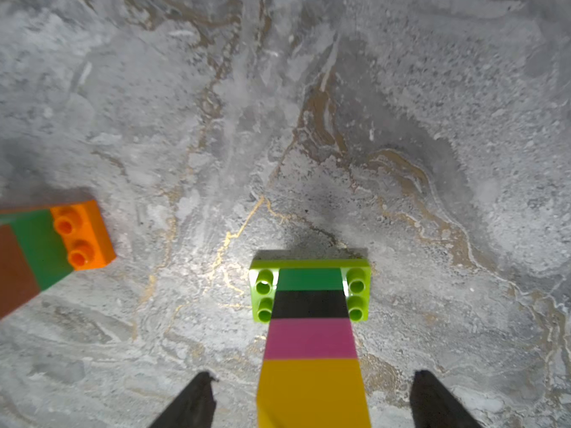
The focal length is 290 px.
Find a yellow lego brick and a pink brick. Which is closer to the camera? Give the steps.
Yellow lego brick: pixel (313, 409), depth ≈ 7.8 cm
Pink brick: pixel (299, 339), depth ≈ 9.9 cm
Depths: 7.8 < 9.9
Answer: yellow lego brick
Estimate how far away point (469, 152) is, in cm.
14.0
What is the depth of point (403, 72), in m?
0.129
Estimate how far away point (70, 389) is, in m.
0.184
